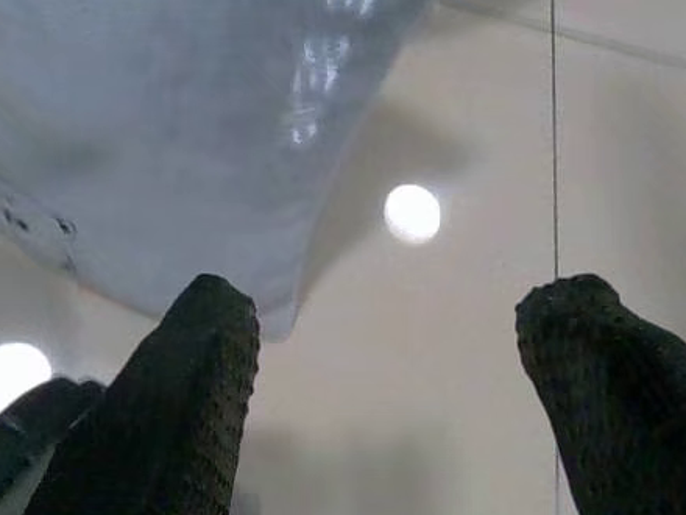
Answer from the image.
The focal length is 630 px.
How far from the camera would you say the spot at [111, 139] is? 328 millimeters.
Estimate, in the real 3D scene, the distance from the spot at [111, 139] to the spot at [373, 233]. 290 millimeters.
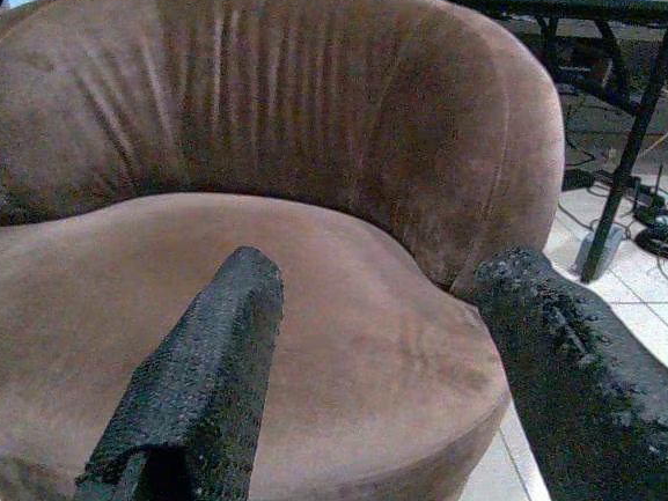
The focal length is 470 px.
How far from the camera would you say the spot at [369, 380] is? 471 millimeters.
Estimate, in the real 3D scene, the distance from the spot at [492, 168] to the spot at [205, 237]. 387 millimeters.
